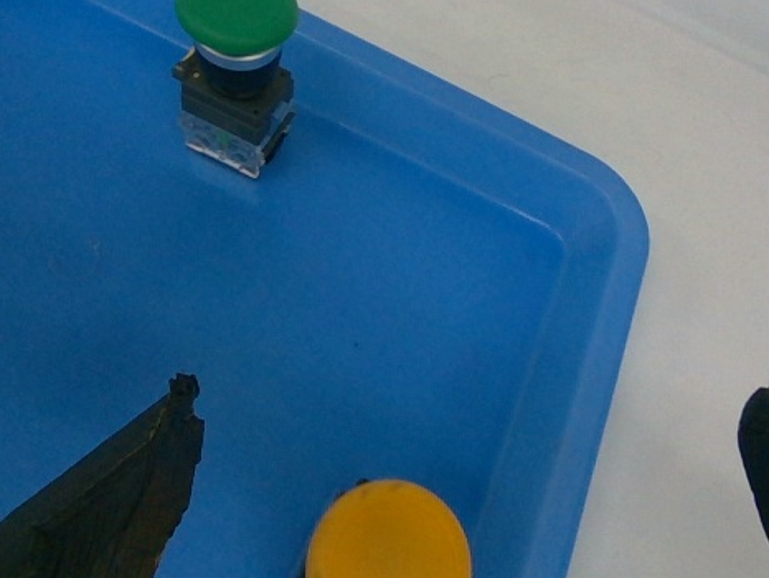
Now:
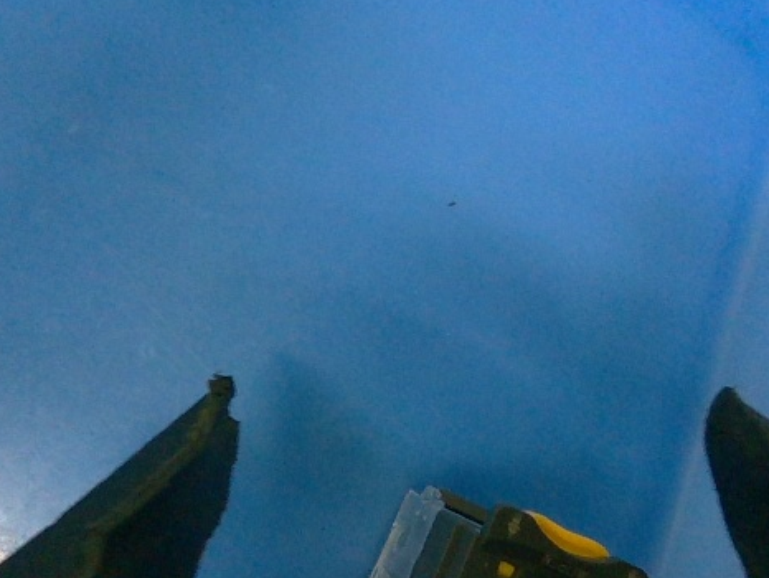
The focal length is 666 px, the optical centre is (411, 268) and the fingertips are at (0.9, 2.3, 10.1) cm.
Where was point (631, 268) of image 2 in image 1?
[461, 374]
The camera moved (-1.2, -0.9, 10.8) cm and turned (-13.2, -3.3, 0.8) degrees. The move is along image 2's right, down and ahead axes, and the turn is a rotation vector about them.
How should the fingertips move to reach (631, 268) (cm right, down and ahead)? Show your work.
Same point in image 1: (461, 374)
Lens distortion: small
Corrected for the turn = (461, 374) rotated by (13.2, 3.3, -0.8) degrees = (500, 219)
Shift in x = 500 - 631 = -131 px
Pixels from centre = 500 - 411 = 89 px
Depth = (focal length * move right - pixels from centre * move ahead) / shift = (666 * (-1.2) - 89 * 10.8) / (-131) = (-799.2 - 961.2) / (-131) = -1760.4 / (-131) = 13.4 cm
Right of the camera = (x - centre x) * depth / focal length = (631 - 411) * 13.4 / 666 = 4.4 cm
Down from the camera = (y - centre y) * depth / focal length = (268 - 268) * 13.4 / 666 = 0.0 cm
Offset = (right, down, depth) - fingertips = (4.4, 0.0, 13.4) - (0.9, 2.3, 10.1) = (3.5, -2.3, 3.3) cm
Between the fingers? no
